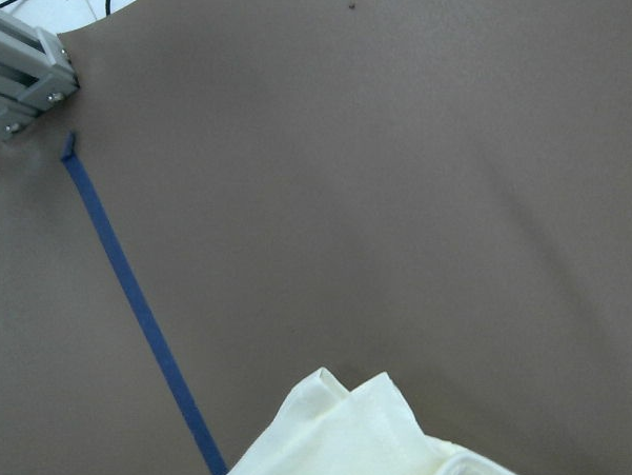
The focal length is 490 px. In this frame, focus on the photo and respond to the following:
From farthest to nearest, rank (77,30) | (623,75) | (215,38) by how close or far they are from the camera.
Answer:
(77,30), (215,38), (623,75)

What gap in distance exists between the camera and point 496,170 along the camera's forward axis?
0.777 feet

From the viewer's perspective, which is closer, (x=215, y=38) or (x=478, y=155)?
(x=478, y=155)

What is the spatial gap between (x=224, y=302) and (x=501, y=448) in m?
0.157

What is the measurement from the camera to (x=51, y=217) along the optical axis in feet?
0.977

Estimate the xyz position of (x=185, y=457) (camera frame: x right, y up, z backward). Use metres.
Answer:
(-0.072, -0.121, -0.270)

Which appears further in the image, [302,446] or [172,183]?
[172,183]

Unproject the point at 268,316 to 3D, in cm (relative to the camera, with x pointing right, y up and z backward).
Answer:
(-2.5, -4.2, -26.2)

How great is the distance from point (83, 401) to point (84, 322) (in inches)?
1.80

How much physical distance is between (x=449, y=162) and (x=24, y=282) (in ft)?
0.853

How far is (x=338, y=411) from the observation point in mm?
249

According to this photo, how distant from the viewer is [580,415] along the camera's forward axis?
221 mm

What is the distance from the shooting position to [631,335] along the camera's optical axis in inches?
8.60

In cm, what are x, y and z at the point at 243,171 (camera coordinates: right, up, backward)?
(-4.0, 3.7, -26.9)

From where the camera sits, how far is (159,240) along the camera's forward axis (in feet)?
0.918

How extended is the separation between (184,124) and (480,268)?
7.06 inches

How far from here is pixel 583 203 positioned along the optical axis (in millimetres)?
227

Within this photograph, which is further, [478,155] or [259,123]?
[259,123]

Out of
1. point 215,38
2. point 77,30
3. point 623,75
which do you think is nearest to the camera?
point 623,75

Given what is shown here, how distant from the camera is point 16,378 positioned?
0.299 meters

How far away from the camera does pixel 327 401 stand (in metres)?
0.251

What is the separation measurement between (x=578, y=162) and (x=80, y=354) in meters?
0.289

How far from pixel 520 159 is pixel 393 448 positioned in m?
0.155
